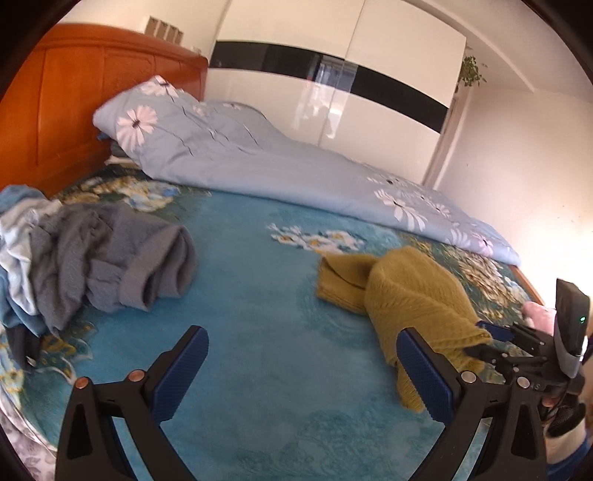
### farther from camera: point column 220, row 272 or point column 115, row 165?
Point column 115, row 165

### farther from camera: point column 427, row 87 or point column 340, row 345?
Point column 427, row 87

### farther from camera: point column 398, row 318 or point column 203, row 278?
Point column 203, row 278

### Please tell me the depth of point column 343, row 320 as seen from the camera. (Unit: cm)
Roughly 31 cm

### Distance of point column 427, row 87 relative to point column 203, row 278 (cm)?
Roughly 209 cm

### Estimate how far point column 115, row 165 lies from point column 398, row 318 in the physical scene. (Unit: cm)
Roughly 89 cm

